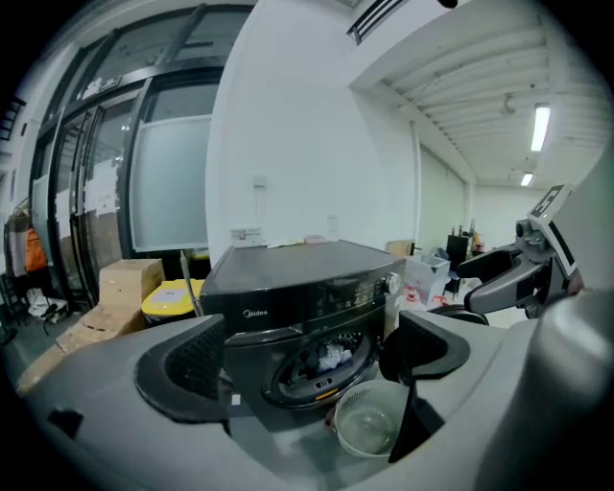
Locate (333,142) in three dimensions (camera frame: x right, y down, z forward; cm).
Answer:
(19.5, -88.1, 109.6)

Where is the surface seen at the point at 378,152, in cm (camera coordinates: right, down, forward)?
(71.3, -96.8, 130.7)

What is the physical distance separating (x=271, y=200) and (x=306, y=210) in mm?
277

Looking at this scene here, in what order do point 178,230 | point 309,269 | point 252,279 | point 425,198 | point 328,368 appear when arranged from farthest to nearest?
point 425,198 > point 178,230 > point 328,368 > point 309,269 > point 252,279

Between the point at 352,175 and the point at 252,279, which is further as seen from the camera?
the point at 352,175

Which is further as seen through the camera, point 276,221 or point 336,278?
point 276,221

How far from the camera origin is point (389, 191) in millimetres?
1453

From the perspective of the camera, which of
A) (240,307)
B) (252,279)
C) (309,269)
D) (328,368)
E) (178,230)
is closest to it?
(240,307)

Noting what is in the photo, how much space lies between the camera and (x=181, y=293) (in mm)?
677

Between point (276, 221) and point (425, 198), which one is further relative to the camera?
point (425, 198)

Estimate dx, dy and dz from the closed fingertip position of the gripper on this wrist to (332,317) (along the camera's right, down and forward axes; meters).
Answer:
(0.045, 0.125, 0.220)

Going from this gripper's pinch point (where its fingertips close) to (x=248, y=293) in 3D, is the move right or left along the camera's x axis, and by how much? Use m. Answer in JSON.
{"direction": "left", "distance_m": 0.125}

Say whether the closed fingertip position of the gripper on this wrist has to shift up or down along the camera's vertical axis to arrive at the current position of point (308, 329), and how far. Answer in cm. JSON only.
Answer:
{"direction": "down", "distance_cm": 14.4}

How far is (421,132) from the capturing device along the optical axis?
63.40 inches

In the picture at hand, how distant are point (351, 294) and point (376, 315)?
0.530ft

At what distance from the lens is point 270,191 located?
0.994 m

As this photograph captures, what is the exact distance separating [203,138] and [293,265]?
4.769 feet

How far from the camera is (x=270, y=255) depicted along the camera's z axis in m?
0.497

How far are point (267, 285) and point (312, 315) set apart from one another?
0.122 m

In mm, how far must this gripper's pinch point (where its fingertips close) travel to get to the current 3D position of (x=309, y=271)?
244

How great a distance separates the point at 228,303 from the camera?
245 millimetres

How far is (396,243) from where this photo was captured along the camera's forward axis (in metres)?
1.628

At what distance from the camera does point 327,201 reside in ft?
3.881

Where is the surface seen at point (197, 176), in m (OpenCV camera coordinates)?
(-0.982, -0.587, 1.006)

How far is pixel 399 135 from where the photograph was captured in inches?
55.46

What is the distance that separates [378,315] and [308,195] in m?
0.956

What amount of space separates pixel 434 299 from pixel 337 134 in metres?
1.753
